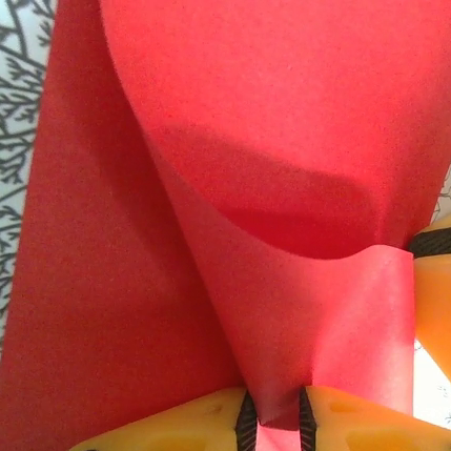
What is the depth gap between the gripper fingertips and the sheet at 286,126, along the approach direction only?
About 0.010 m.
